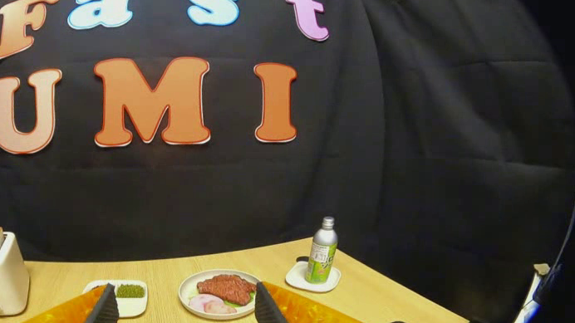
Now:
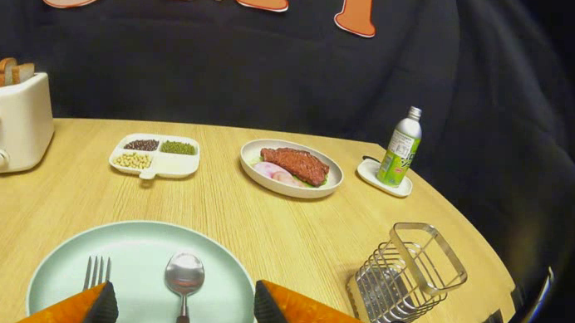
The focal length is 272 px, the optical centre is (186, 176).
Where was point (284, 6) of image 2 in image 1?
[206, 136]
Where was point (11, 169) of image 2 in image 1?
[5, 314]
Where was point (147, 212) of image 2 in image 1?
out of view
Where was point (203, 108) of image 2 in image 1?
[151, 239]
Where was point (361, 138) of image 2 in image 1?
[299, 234]
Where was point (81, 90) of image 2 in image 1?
[44, 230]
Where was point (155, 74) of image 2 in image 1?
[105, 215]
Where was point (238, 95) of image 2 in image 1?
[179, 224]
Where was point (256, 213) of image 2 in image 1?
out of view
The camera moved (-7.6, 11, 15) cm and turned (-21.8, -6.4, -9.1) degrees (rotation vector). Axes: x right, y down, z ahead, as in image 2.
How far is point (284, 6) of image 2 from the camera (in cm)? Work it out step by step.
In image 1: (206, 136)
Lens distortion: too large to triangulate
Depth: about 58.4 cm
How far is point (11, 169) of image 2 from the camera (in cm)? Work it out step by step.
In image 1: (5, 314)
Lens distortion: too large to triangulate
Depth: about 38.8 cm
